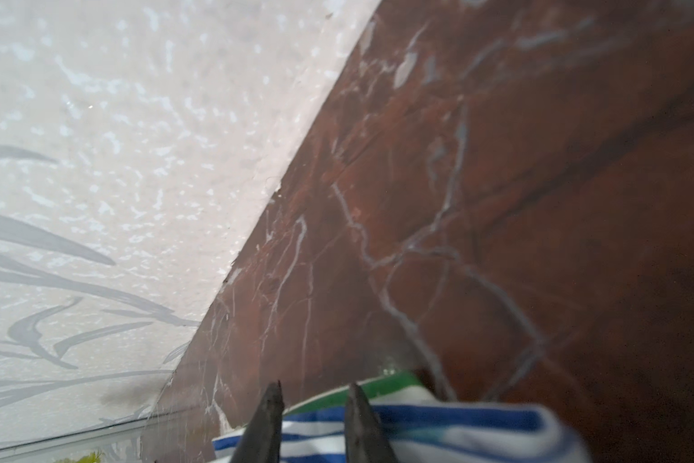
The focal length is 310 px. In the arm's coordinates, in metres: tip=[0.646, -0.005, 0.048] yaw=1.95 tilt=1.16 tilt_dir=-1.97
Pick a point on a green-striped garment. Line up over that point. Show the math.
Green-striped garment: at (383, 384)
Where the gripper would land: (379, 384)
Error right in the image ≈ 0.007 m
Error up in the image ≈ 0.001 m
Image right, in the arm's axes = (cos(yaw), sin(yaw)) = (cos(1.95), sin(1.95)) = (-0.370, 0.929)
Image up, in the arm's axes = (-sin(yaw), cos(yaw)) = (-0.929, -0.370)
Move = error right * image right + error up * image up = 0.007 * (-0.370, 0.929) + 0.001 * (-0.929, -0.370) = (-0.004, 0.006) m
Goal = tip + move = (0.646, -0.005) + (-0.004, 0.006) = (0.642, 0.001) m
Distance to move = sqrt((-0.004)^2 + 0.006^2) = 0.007 m
Lined up before the move (within 0.02 m)? 0.007 < 0.02, so yes
